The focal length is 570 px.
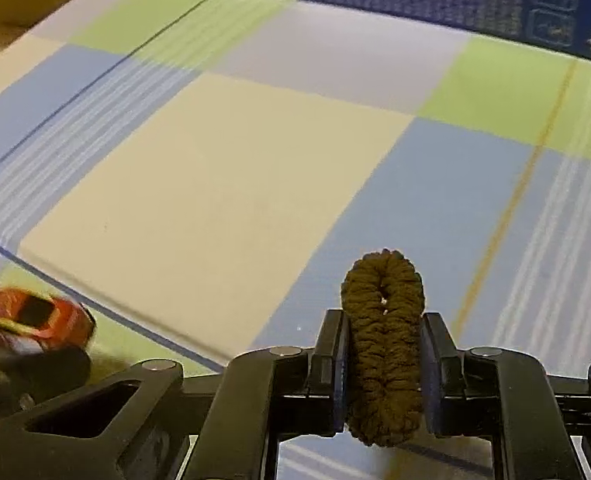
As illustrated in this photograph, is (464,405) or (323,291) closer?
(464,405)

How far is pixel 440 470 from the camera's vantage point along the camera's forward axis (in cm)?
18.3

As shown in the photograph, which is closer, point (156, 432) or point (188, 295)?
point (156, 432)

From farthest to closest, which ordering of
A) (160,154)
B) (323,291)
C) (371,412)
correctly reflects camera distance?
(160,154) > (323,291) > (371,412)

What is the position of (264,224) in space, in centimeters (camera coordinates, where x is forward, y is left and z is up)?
(27.0, 1.4, 0.7)

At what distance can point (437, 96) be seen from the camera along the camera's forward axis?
31.6 centimetres

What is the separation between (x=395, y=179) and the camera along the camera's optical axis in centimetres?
27.8

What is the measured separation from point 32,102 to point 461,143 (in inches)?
11.41

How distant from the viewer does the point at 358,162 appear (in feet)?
0.95

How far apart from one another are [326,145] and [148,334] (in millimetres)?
134

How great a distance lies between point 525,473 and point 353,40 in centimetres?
34.7

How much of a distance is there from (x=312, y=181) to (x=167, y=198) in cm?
7.5

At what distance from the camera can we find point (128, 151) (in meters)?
0.32

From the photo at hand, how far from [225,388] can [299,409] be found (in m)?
0.01

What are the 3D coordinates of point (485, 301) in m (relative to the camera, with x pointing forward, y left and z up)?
(0.225, -0.075, -0.025)

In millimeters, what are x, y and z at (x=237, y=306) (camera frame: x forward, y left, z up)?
(242, 24, -28)

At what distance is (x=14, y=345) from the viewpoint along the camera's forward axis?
19.0 cm

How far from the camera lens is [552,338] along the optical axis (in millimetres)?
208

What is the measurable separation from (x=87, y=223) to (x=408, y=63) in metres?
0.21

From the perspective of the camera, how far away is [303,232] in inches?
10.38

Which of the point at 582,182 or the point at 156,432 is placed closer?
the point at 156,432

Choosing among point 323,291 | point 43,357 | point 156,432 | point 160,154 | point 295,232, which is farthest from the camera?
point 160,154

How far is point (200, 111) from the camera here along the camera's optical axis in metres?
0.34
